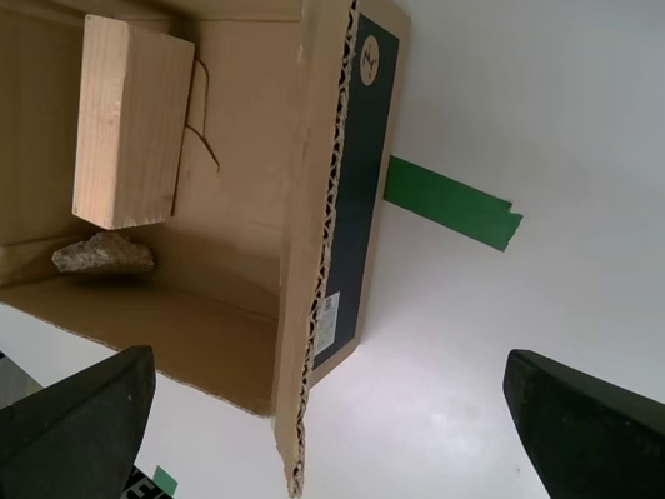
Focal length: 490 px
If pixel rows were numbered from the bottom of the photo upward, which of the wooden block at pixel (136,68) or the rock would sit on a lower-numbered row? Answer: the rock
After a quarter turn clockwise of the image, which of the wooden block at pixel (136,68) or the rock lies closer to the right edge? Answer: the wooden block
